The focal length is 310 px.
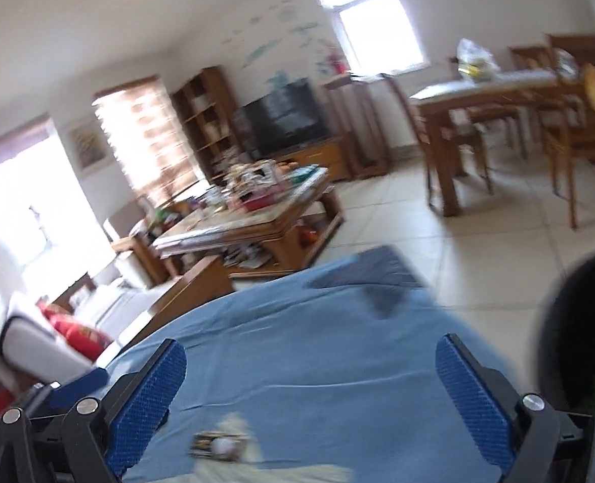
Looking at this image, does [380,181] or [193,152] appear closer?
[380,181]

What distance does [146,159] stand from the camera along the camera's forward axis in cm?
365.3

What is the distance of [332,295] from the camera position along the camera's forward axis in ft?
1.13

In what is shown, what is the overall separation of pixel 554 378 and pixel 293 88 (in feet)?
11.58

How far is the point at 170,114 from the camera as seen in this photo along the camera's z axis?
3989 millimetres

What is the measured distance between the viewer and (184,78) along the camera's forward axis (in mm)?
4082

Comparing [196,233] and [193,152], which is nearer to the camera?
[196,233]

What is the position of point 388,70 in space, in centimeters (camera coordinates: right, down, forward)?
(94.2, -183.4, 286.3)

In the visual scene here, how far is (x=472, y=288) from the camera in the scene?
46.71 inches

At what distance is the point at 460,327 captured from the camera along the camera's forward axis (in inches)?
8.78

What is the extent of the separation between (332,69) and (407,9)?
3.449 ft

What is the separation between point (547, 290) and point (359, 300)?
44.59 inches

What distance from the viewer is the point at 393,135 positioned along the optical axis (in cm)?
309.3

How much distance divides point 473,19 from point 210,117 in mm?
3420

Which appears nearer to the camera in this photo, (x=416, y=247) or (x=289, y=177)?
(x=416, y=247)

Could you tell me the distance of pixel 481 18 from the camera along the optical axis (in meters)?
2.02

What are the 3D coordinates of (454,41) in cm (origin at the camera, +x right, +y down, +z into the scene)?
(149.7, -198.0, 230.7)
